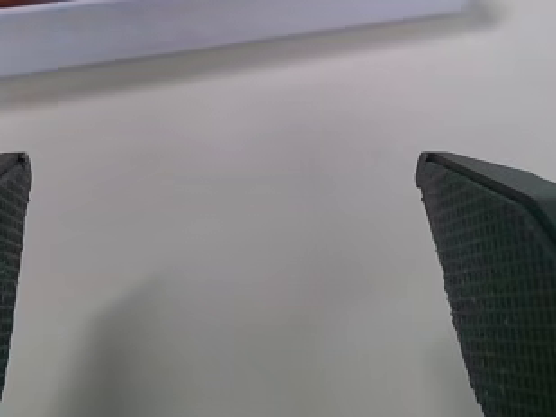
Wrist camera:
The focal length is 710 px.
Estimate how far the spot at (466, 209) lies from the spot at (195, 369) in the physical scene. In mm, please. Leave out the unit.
58
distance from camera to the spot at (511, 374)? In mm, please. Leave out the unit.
83
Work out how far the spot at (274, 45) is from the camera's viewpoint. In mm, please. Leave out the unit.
184
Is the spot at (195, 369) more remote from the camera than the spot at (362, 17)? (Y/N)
N
